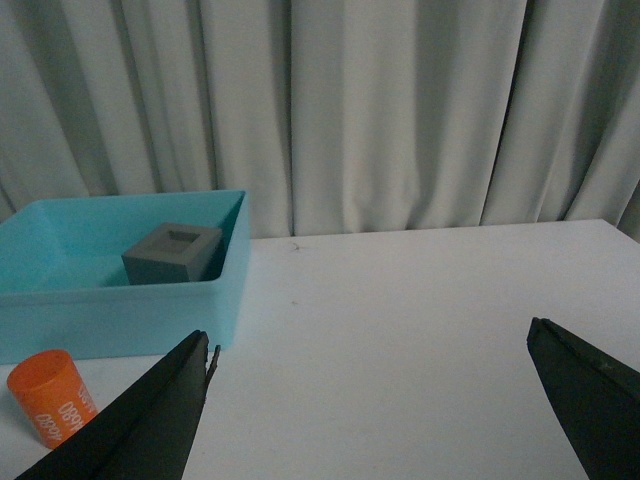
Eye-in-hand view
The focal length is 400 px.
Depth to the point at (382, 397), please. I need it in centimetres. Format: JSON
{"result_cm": 40.5}

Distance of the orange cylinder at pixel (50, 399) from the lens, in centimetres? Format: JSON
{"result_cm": 33.3}

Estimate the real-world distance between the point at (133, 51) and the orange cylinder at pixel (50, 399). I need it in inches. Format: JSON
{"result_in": 16.4}

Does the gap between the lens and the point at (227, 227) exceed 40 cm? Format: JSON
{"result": true}

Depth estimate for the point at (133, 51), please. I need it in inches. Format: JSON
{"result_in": 19.9}

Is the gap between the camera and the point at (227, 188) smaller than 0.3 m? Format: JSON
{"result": false}

